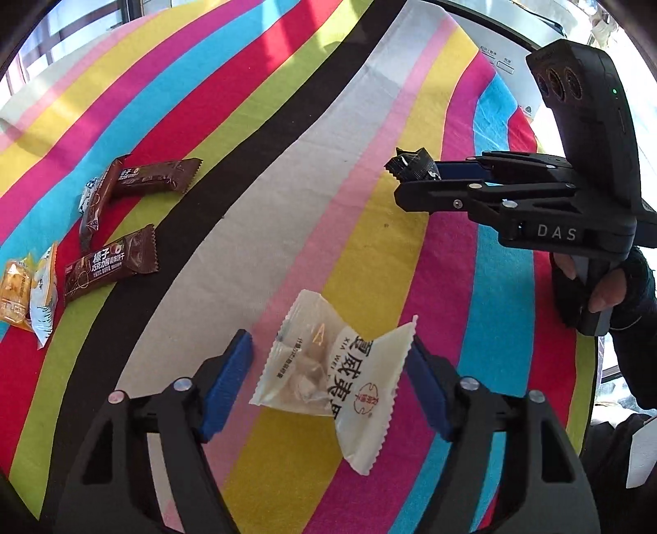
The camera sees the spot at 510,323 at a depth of 5.3 inches.
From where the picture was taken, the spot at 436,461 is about 3.7 inches away.
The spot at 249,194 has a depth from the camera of 6.7 inches.
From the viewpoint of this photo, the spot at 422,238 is 6.4 inches away.
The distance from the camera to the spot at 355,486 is 3.5 inches.
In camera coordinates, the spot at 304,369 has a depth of 3.6 inches.
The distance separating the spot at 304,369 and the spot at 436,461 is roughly 3.6 inches.
